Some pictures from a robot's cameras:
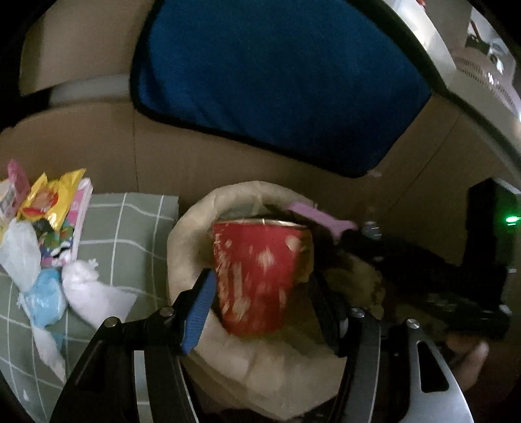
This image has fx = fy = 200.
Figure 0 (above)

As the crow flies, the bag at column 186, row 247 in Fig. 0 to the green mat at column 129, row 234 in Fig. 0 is 3.0 inches.
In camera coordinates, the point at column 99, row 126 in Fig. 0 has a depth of 5.3 inches.
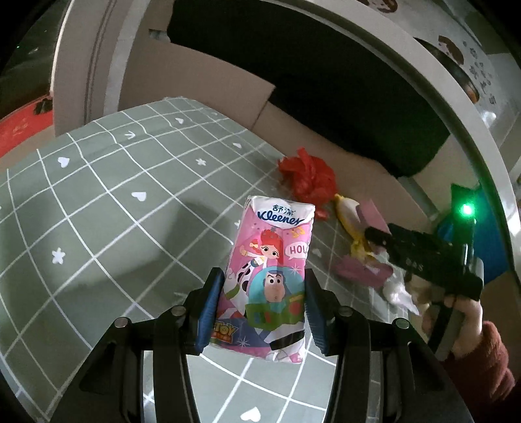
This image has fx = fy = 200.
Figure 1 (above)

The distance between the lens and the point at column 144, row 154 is 7.7 inches.
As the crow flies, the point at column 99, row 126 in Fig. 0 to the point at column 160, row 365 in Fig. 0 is 8.1 inches.
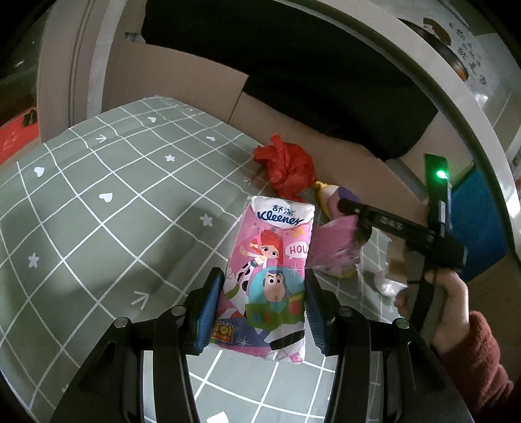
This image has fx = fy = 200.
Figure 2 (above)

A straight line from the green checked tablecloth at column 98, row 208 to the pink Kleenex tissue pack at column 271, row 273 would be 6.3 inches long.
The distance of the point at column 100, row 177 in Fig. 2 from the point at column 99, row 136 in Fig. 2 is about 3.4 inches.
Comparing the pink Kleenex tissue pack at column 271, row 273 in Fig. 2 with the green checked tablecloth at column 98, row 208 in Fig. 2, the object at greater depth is the green checked tablecloth.
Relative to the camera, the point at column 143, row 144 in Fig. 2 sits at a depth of 8.5 inches.
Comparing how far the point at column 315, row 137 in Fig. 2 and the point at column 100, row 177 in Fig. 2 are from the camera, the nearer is the point at column 100, row 177 in Fig. 2.
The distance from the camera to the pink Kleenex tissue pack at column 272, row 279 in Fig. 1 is 4.1 inches.
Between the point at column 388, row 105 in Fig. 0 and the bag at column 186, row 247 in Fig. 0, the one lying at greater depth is the point at column 388, row 105 in Fig. 0.
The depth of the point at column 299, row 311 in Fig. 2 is 3.8 inches.
